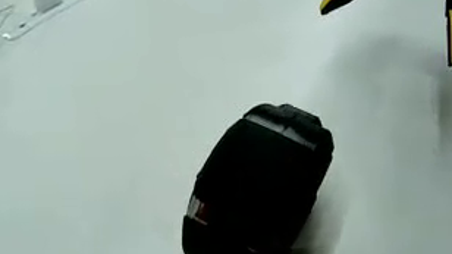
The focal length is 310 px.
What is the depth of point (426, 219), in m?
0.199
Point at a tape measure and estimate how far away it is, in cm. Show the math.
Position in the image: (257, 194)
Edges: (202, 165), (306, 220)
Span in the image = √((306 - 202)² + (220 - 165)²) = 118 px
Actual span ≈ 4.5 cm
Distance from the camera = focal length × actual span / span in the image = 310 × 4.5 / 118 = 11.8 cm
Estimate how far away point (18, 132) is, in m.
0.205
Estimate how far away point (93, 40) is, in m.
0.308
